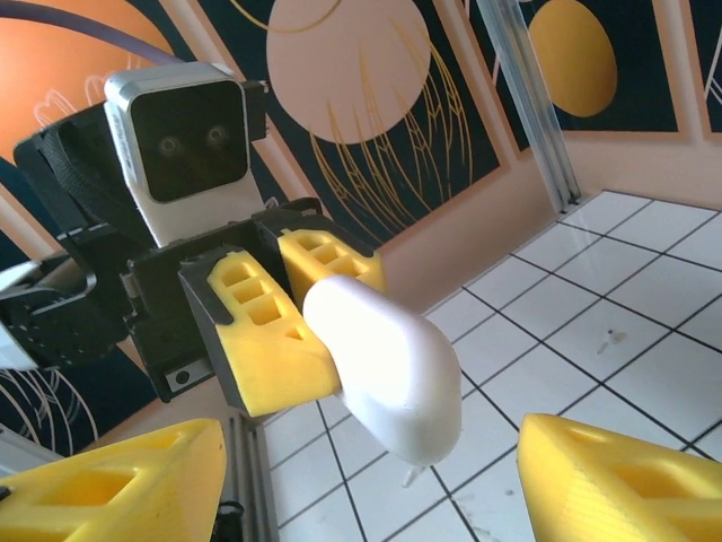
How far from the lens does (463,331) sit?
2.159 ft

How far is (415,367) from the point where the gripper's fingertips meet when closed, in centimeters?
2.0

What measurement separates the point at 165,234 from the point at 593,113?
2.317 feet

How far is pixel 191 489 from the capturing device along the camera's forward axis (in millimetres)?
78

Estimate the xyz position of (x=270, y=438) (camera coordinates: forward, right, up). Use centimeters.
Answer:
(68.4, -13.9, -25.1)

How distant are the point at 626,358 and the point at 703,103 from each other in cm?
32.0

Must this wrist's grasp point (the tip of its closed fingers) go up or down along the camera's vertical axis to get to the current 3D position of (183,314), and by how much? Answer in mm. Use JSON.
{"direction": "up", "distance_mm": 19}

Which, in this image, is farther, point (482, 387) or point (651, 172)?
point (651, 172)

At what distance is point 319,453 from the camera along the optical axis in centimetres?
60.5

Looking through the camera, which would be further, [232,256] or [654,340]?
[654,340]

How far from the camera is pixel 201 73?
15.4 cm

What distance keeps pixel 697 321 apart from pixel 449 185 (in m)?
0.423

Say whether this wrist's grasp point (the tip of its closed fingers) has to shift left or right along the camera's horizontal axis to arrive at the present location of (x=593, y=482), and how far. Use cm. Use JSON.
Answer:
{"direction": "right", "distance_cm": 3.2}

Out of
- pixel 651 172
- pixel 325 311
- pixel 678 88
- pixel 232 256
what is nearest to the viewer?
pixel 325 311

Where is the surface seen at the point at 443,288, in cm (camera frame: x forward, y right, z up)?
(78.0, 14.5, -2.2)

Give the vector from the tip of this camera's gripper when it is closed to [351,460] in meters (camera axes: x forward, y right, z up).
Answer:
(0.474, -0.014, -0.201)

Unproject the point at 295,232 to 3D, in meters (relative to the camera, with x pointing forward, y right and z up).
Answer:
(0.180, -0.026, 0.018)

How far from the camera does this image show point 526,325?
600 mm

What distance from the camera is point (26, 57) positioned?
55.0cm

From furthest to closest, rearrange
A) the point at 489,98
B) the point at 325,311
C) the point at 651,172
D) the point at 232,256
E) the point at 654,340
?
the point at 489,98 → the point at 651,172 → the point at 654,340 → the point at 232,256 → the point at 325,311

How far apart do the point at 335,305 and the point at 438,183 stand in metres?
0.682

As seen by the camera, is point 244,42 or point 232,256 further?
point 244,42

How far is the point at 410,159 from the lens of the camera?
744 mm

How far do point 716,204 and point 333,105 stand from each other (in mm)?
550

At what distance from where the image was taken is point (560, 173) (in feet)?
2.671

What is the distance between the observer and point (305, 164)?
69.6 cm

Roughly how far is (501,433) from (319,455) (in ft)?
0.817
